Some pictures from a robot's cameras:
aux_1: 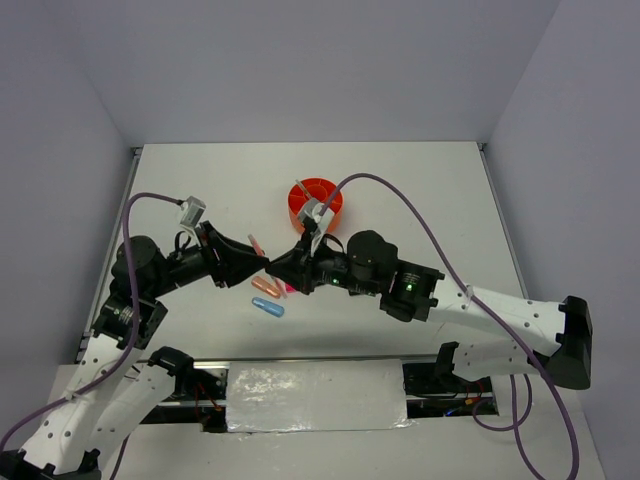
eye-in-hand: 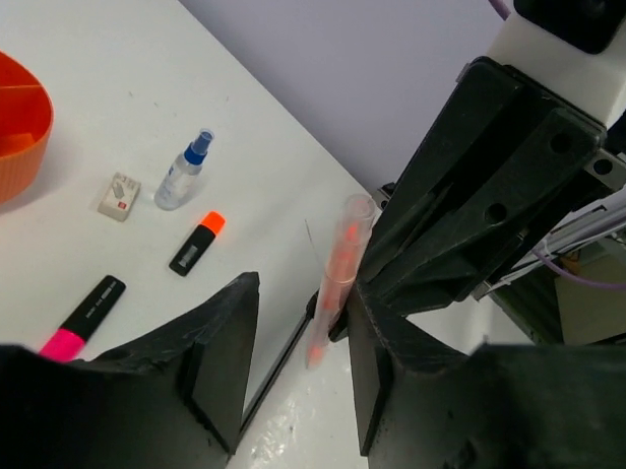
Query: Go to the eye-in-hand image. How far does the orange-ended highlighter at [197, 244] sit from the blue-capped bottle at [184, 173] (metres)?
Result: 0.090 meters.
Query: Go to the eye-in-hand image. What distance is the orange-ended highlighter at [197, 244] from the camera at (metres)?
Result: 0.497 meters.
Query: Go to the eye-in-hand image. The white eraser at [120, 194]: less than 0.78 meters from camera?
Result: Yes.
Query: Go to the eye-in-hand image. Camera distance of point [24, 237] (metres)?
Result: 0.393 meters.
